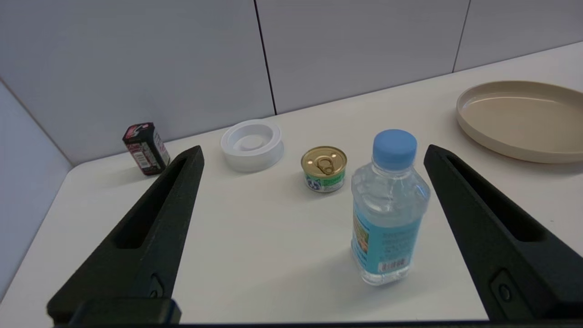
<question>Which half of the photo would you search to find the bottle at pixel (x=391, y=192), left or right?</question>
<answer>right</answer>
<question>If a marble started at the bottle at pixel (x=391, y=192) and rolled straight toward the right edge of the photo, would it cross the photo's centre line?</question>
<answer>no</answer>
